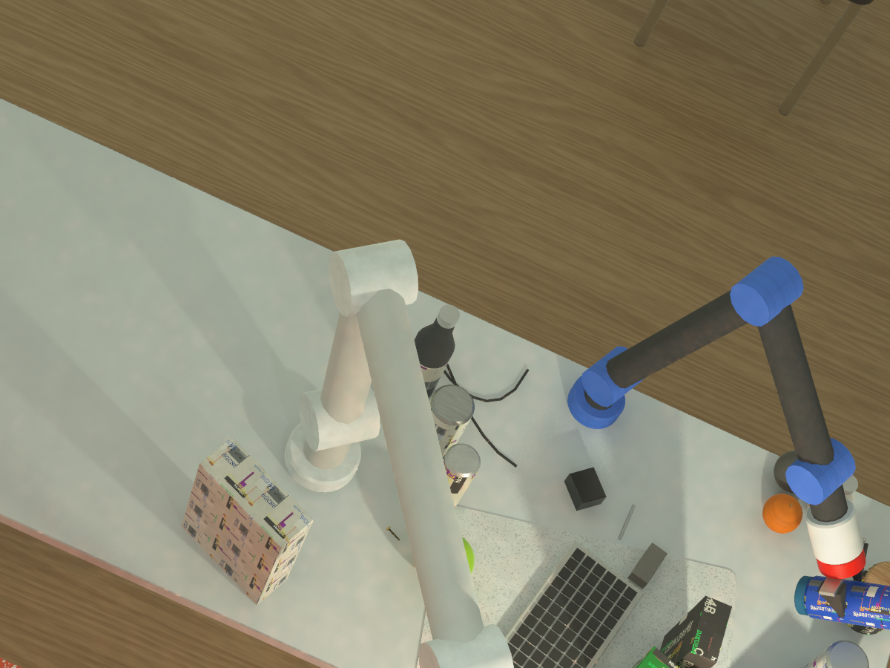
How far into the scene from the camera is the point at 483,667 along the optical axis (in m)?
2.266

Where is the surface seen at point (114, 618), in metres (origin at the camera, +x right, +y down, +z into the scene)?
(-0.619, 0.533, 3.541)

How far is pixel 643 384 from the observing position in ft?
13.268

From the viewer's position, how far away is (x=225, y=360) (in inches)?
112.00

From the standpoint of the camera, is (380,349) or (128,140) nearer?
(380,349)

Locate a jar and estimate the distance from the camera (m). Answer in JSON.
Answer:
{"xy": [857, 604], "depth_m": 2.679}

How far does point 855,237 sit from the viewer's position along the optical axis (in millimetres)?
4359

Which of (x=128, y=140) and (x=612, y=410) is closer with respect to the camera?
(x=612, y=410)

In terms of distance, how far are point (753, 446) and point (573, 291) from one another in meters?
1.175

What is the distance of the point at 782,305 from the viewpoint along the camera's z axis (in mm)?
2455

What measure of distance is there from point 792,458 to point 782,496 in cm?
6.6

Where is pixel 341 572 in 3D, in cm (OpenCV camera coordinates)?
(-14.9, 34.5, 273.0)

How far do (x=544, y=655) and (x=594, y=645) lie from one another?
79mm

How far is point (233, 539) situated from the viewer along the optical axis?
2588 mm

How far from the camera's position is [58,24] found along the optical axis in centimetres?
412.6

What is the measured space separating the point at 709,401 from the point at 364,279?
183.2 cm

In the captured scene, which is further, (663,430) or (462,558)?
(663,430)

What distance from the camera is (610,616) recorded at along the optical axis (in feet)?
9.104
